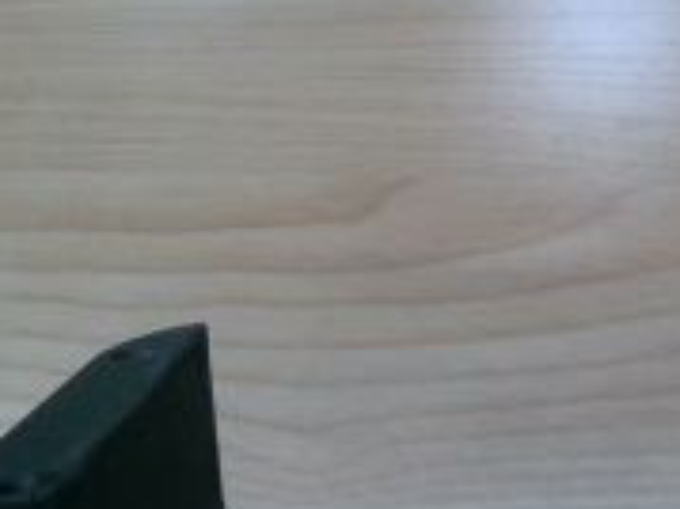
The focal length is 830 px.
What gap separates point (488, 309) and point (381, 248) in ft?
0.10

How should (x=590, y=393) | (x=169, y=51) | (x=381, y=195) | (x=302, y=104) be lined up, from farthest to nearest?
(x=169, y=51) → (x=302, y=104) → (x=381, y=195) → (x=590, y=393)

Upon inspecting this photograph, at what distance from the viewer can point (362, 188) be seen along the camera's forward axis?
0.652 ft

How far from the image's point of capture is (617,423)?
150 millimetres

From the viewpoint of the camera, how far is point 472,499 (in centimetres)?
14.6

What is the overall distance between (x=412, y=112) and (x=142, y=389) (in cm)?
14.6

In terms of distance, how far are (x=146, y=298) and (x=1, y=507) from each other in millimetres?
124

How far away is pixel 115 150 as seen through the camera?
221mm

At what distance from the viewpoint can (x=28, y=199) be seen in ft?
0.70

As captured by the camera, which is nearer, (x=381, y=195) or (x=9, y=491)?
(x=9, y=491)

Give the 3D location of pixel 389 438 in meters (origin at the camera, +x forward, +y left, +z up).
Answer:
(0.156, -0.010, -0.035)

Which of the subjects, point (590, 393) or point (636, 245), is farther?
point (636, 245)

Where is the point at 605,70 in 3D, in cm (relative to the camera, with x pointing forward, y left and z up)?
(21.2, -7.0, 4.8)

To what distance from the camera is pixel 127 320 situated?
185 mm

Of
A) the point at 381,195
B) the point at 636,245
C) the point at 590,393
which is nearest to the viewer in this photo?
the point at 590,393

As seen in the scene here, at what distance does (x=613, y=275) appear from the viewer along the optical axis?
17.1 centimetres

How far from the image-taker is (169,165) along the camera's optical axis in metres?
0.21

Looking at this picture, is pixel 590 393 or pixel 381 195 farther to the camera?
pixel 381 195

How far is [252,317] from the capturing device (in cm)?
18.0

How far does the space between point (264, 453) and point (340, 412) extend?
1.6cm

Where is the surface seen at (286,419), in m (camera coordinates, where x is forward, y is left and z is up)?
(0.163, 0.010, -0.032)

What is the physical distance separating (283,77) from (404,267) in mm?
74

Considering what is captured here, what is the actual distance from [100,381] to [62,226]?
13.1 centimetres
